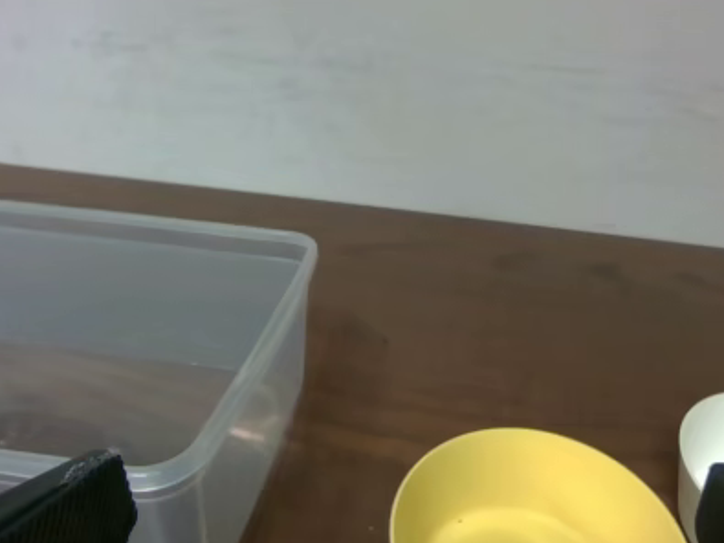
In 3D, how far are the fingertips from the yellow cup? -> 0.218 meters.
